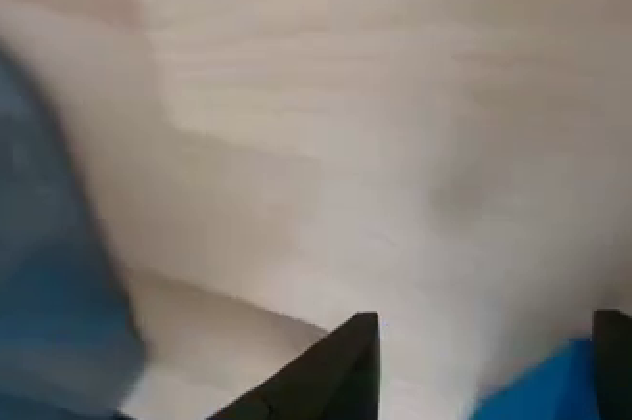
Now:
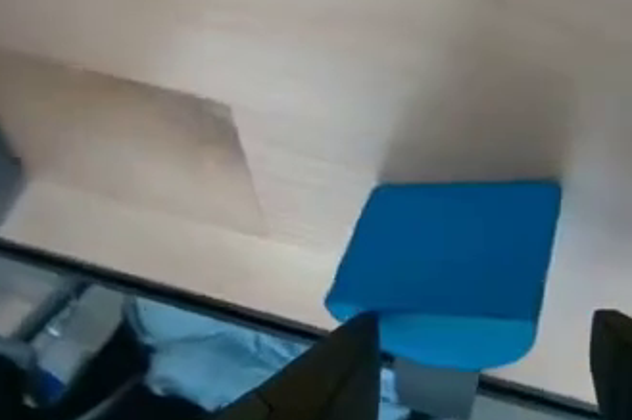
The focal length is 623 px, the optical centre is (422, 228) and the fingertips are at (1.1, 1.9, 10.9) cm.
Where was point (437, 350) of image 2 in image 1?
out of view
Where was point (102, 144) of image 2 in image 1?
[215, 342]
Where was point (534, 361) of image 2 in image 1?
out of view
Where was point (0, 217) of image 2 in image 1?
[122, 395]
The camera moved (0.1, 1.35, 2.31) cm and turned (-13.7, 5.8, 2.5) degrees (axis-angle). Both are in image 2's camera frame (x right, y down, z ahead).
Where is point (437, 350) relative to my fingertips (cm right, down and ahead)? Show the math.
In image 1: out of view, so can't triangulate
Depth ~ 11.0 cm
Right of the camera = (x - centre x) * depth / focal length = (437 - 422) * 11.0 / 623 = 0.3 cm
Down from the camera = (y - centre y) * depth / focal length = (350 - 228) * 11.0 / 623 = 2.2 cm
From the fingertips = (right, down, depth) - fingertips = (0.3, 2.2, 11.0) - (1.1, 1.9, 10.9) = (-0.8, 0.3, 0.1) cm
Would the fingertips close on that exact spot? yes
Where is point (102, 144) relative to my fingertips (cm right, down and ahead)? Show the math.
In image 1: (215, 342)
Lens distortion: small
Corrected for the turn = (215, 342) rotated by (13.7, -5.8, -2.5) degrees = (148, 204)
Parallax in y = 204 - 144 = 60 px
Pixels from centre = 204 - 228 = -24 px
Depth = (focal length * move down - pixels from centre * move ahead) / parallax = (623 * 1.35 - (-24) * 2.31) / 60 = (841.05 - (-55.44)) / 60 = 896.49 / 60 = 14.9 cm
Right of the camera = (x - centre x) * depth / focal length = (102 - 422) * 14.9 / 623 = -7.7 cm
Down from the camera = (y - centre y) * depth / focal length = (144 - 228) * 14.9 / 623 = -2.0 cm
From the fingertips = (right, down, depth) - fingertips = (-7.7, -2.0, 14.9) - (1.1, 1.9, 10.9) = (-8.8, -3.9, 4.0) cm
Would the fingertips close on that exact spot? no
